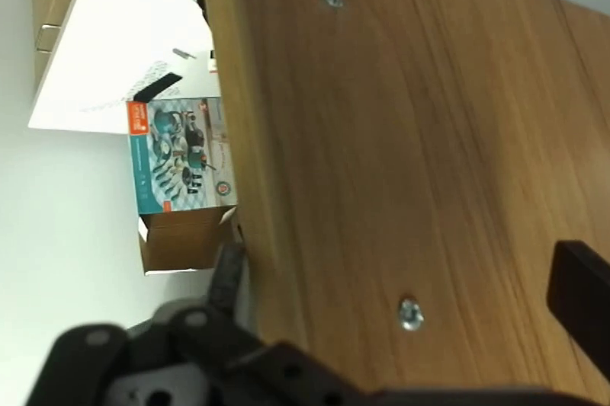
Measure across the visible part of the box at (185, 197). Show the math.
Actual size ~ 42.1 cm
Edge pixels: (175, 99), (193, 269)
Size in pixels = sqrt((193 - 175)**2 + (269 - 99)**2) = 171 px
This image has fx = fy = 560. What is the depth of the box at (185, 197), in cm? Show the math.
Depth = focal length * actual size / size in pixels = 560 * 42.1 / 171 = 137.9 cm
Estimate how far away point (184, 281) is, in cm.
153.5
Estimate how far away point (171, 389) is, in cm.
11.5
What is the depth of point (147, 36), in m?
1.129
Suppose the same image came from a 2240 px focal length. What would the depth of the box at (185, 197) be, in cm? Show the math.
Depth = focal length * actual size / size in pixels = 2240 * 42.1 / 171 = 551.5 cm
